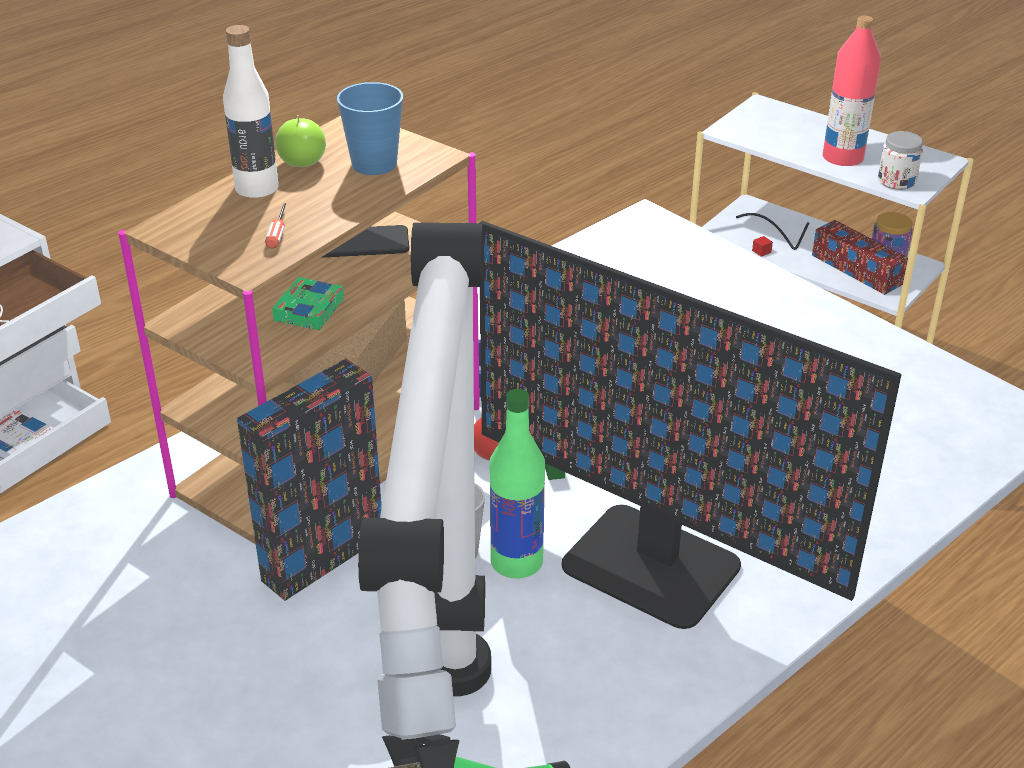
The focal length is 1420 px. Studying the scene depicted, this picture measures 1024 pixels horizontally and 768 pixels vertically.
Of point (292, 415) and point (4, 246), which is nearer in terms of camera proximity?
point (292, 415)

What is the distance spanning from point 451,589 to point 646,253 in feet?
3.68

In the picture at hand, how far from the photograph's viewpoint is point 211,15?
562.3 centimetres

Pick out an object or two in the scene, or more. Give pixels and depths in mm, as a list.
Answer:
- box (311,475): 1908 mm

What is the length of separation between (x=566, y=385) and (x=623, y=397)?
3.63 inches

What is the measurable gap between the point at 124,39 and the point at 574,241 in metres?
3.31

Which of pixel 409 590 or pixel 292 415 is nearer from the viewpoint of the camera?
pixel 409 590

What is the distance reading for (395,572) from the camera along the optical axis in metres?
1.34

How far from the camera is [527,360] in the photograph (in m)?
1.97

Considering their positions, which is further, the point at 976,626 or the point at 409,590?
the point at 976,626

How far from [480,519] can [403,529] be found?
2.153ft

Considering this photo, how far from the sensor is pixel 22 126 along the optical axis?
4873 millimetres

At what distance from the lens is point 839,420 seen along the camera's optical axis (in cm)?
170.0

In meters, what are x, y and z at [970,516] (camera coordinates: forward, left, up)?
(2.131, -0.688, -0.199)

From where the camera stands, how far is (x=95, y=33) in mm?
5485

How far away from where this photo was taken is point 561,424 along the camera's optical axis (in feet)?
6.54

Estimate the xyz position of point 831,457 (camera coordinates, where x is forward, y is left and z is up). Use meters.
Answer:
(1.736, -0.391, -0.090)

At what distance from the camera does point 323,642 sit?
1927 millimetres
